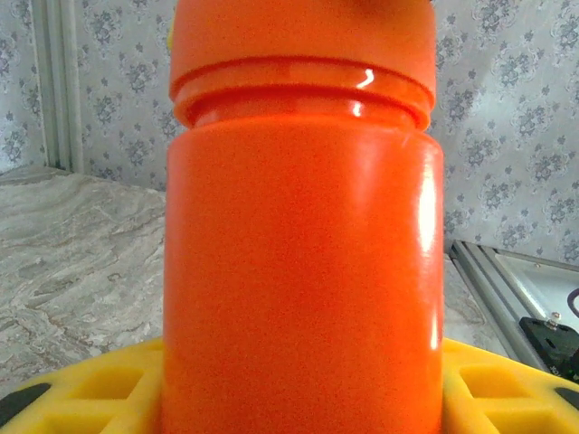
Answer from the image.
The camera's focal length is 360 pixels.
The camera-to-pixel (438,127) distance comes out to 22.6 inches.
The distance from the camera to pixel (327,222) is 1.9 inches.
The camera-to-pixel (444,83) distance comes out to 21.5 inches.
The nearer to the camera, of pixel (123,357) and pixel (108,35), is pixel (123,357).
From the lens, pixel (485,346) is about 15.5 inches away.
